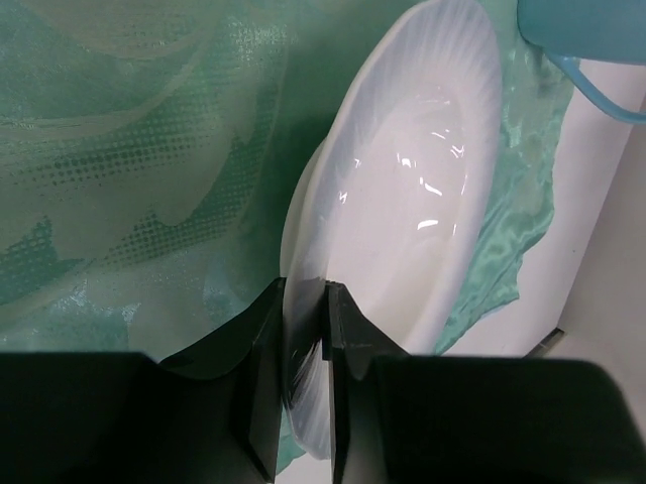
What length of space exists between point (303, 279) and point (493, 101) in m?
0.158

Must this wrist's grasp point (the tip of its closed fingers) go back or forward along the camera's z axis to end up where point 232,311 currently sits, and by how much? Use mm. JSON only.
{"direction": "forward", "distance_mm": 32}

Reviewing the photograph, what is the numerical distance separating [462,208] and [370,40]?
11.5 centimetres

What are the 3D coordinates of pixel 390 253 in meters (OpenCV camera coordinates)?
(0.039, 0.005, 0.231)

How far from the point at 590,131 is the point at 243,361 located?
48.7 centimetres

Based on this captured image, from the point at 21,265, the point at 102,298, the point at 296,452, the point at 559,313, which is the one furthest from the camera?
the point at 559,313

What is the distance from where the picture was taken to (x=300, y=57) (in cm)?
15.7

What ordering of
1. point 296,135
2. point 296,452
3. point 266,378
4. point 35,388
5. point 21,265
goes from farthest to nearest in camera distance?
point 296,452
point 296,135
point 21,265
point 266,378
point 35,388

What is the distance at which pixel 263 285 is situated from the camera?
0.190 metres

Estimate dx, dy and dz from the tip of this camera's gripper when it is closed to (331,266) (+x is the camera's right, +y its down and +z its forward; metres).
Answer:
(0.010, -0.007, 0.040)

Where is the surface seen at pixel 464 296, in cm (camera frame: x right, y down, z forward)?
(12.4, 4.5, 34.8)

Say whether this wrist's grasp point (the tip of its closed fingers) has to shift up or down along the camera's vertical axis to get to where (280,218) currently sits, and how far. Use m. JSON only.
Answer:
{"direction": "up", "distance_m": 0.029}

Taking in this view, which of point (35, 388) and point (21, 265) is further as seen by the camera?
point (21, 265)

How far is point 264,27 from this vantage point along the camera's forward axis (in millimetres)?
143

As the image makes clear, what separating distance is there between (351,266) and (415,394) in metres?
0.172

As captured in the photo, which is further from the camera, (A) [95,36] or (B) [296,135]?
(B) [296,135]

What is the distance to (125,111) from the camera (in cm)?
12.3

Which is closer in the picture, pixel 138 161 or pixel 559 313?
pixel 138 161

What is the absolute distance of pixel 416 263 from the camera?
24.4 centimetres

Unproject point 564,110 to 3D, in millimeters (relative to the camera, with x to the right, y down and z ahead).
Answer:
(216, -121, 351)

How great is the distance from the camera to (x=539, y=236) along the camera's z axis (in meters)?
0.392

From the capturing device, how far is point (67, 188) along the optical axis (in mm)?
120

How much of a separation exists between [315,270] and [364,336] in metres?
0.037

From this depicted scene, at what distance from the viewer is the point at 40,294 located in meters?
0.126

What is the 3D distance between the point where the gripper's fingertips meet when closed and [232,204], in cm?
4.7

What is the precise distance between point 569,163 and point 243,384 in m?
0.460

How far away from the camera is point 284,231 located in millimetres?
175
